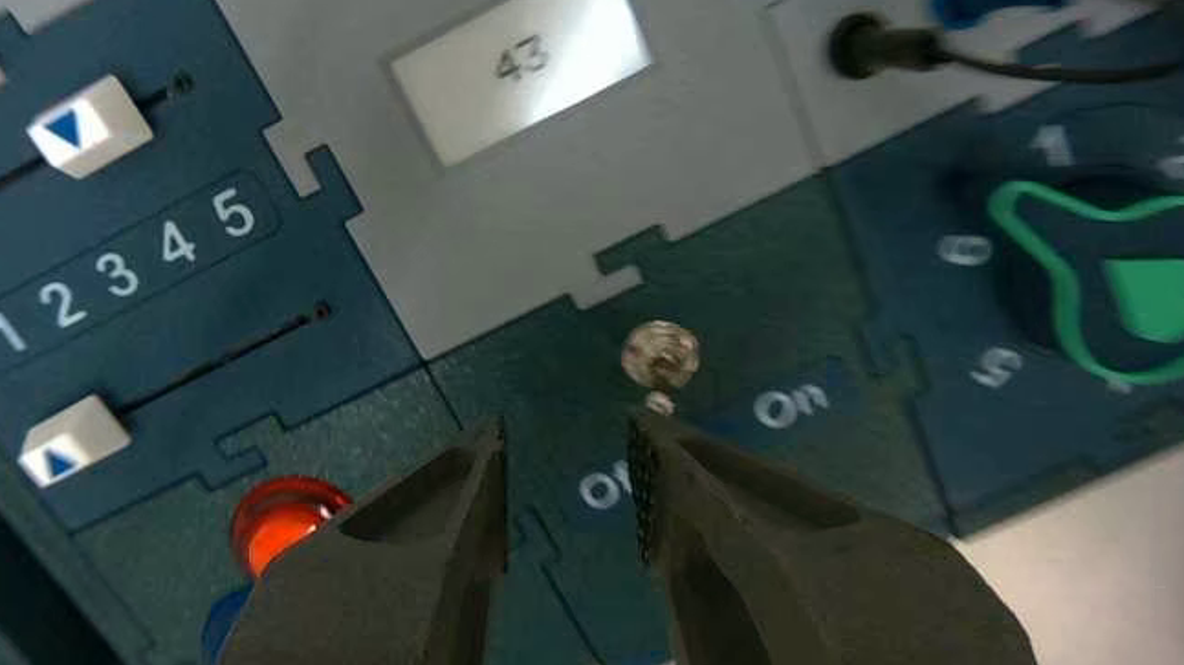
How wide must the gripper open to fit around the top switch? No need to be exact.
2 cm

